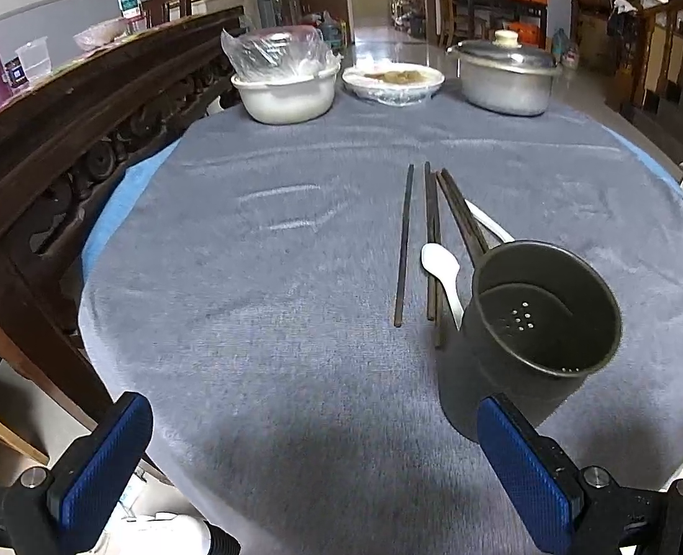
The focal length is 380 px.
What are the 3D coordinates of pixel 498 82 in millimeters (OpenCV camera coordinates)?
(266, -322, 538)

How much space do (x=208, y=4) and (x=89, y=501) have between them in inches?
77.81

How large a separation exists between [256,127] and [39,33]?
58.29 inches

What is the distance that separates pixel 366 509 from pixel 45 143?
18.89 inches

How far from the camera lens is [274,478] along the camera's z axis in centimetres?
20.3

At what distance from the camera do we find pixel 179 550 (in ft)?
1.44

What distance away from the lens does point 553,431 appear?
0.680 feet

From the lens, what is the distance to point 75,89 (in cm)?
35.4

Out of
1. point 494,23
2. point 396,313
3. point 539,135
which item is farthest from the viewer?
point 494,23

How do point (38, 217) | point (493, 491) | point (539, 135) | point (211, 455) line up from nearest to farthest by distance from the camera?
point (493, 491) → point (211, 455) → point (38, 217) → point (539, 135)

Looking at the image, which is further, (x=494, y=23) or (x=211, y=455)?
(x=494, y=23)

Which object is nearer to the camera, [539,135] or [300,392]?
[300,392]

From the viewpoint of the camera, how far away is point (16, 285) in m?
0.30

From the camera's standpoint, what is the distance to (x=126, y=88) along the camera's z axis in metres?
0.46

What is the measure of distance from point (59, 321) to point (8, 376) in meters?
1.06

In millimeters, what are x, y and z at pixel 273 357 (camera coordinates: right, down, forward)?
(-48, 57, 266)

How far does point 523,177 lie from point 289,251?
0.30 meters

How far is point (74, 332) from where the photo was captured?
402 mm

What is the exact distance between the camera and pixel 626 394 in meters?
0.22

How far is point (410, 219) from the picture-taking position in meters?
0.37

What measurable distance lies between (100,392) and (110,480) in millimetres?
471

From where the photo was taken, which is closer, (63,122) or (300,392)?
(300,392)

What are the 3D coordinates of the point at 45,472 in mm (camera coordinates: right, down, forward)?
(-66, 44, 58)
